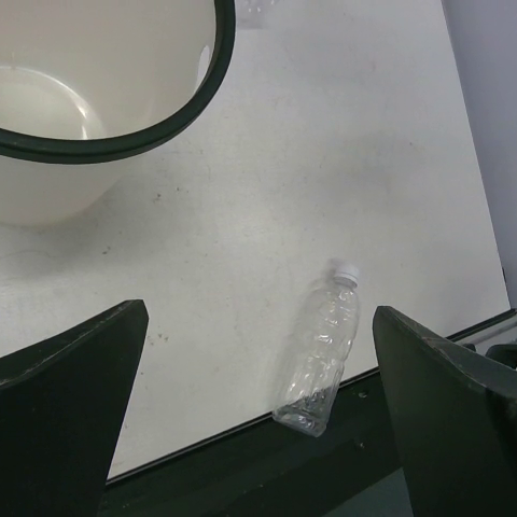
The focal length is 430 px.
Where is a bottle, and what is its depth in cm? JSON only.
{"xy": [325, 327], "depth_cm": 52.2}
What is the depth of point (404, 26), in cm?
73.0
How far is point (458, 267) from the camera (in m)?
0.721
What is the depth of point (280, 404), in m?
0.497
